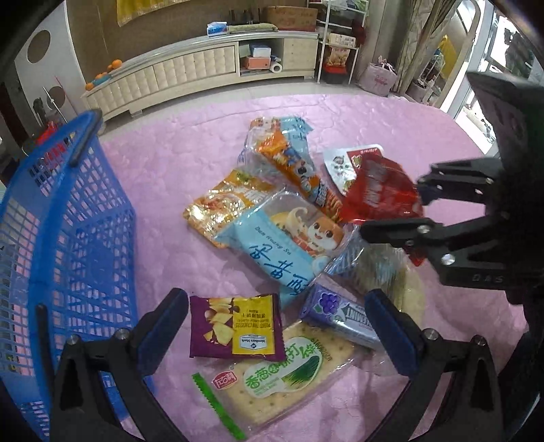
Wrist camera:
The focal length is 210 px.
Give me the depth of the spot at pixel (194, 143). 26.2 cm
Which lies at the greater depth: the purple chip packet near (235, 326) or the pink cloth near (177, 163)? The pink cloth
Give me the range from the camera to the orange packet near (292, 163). 18.2 cm
